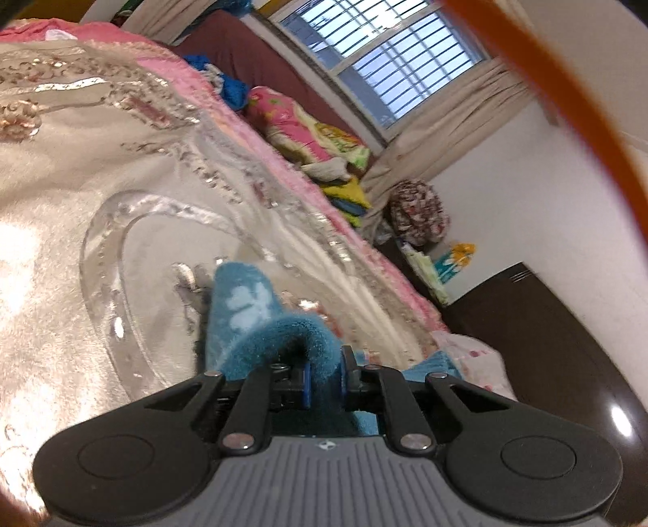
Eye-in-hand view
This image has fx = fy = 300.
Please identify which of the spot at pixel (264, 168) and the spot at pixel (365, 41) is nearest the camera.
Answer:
The spot at pixel (264, 168).
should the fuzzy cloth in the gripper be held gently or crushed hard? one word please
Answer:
gently
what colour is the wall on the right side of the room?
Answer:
the wall is white.
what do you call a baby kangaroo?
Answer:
a baby kangaroo is called a joey.
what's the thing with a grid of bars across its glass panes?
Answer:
it's a window.
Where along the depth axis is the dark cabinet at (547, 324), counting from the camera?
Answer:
Around 1.23 m.
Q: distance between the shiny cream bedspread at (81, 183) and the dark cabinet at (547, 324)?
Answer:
Around 1.72 m.
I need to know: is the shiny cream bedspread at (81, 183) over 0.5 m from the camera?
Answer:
No.
